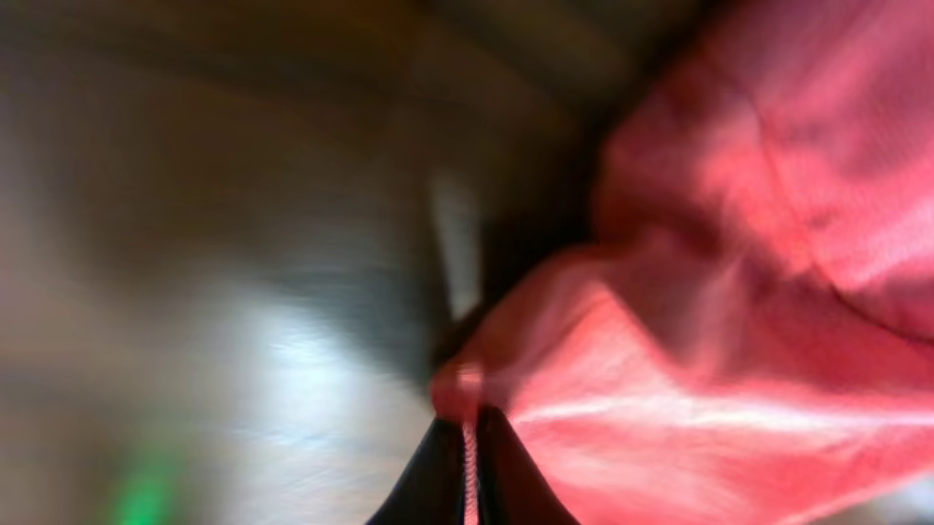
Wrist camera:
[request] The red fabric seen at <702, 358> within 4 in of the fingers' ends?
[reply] yes
